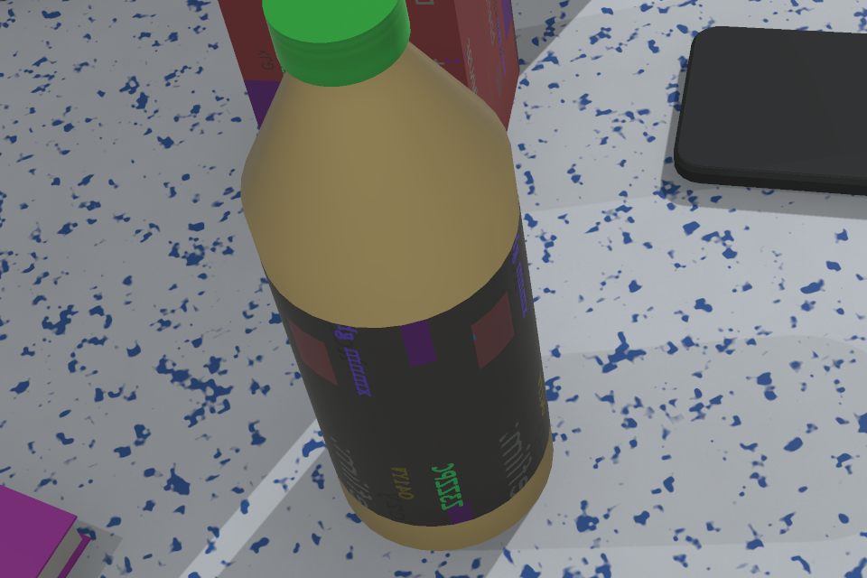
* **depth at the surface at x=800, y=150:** 532 millimetres.
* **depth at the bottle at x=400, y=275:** 365 millimetres.
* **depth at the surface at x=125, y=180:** 576 millimetres.
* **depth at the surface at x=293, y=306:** 388 millimetres.
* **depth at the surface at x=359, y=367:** 396 millimetres.
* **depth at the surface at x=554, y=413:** 493 millimetres.
